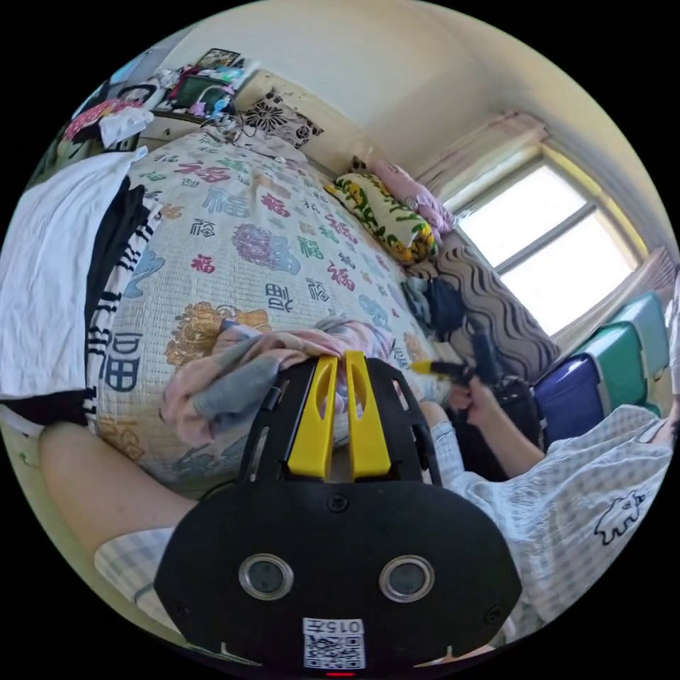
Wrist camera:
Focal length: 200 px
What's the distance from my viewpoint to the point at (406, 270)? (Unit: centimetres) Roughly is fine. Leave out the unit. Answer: 137
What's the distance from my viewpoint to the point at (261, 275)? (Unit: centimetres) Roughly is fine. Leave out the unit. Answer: 39
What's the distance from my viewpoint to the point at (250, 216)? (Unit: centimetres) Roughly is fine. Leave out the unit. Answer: 45
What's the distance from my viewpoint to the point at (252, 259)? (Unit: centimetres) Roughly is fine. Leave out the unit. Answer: 38
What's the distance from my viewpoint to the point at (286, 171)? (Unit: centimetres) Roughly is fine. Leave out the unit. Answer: 89
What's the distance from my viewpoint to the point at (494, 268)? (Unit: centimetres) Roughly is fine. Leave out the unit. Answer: 131
